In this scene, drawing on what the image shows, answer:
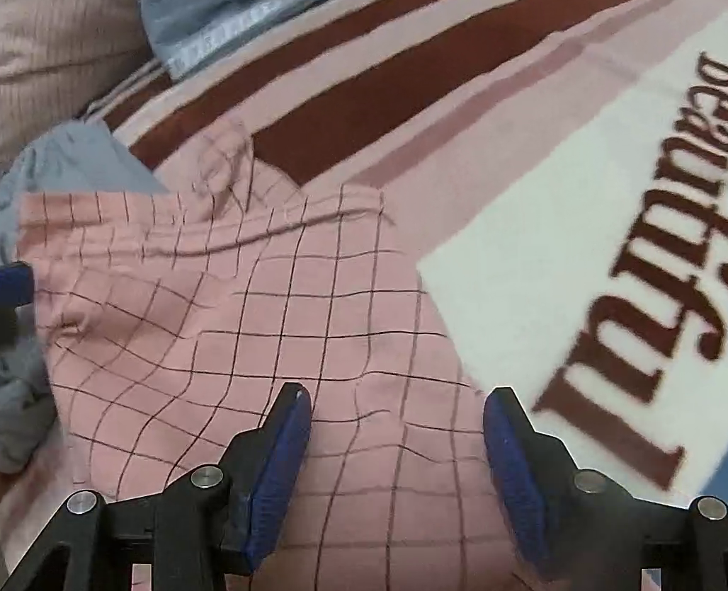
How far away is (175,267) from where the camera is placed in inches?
6.86

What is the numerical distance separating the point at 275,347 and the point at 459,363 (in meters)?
0.07

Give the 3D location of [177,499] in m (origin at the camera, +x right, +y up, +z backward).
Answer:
(-0.036, -0.039, -0.071)

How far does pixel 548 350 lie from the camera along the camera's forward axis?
14.1 cm

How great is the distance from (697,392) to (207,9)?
503mm

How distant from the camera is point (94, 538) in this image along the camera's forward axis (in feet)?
0.19

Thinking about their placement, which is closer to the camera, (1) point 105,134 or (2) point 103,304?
(2) point 103,304

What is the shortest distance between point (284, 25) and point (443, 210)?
0.35 meters

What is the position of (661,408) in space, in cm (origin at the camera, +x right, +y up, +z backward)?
(9.7, -3.8, -11.6)

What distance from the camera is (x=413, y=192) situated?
0.20m

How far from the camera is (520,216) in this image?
0.17 metres

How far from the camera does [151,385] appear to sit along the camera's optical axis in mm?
146

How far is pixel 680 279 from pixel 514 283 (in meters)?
0.07

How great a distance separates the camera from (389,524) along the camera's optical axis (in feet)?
0.32

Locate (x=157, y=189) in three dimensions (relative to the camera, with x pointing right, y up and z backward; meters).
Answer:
(-0.134, 0.067, -0.254)

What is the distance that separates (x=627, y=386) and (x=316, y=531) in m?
0.11

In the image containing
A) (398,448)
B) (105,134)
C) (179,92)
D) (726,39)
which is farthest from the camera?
(179,92)

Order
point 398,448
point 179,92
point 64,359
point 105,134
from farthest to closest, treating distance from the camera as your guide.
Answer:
point 179,92
point 105,134
point 64,359
point 398,448

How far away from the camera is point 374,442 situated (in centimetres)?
11.8

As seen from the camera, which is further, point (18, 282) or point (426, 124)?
point (426, 124)

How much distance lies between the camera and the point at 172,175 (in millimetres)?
269

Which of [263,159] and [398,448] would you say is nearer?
[398,448]

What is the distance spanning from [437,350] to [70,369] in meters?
0.14
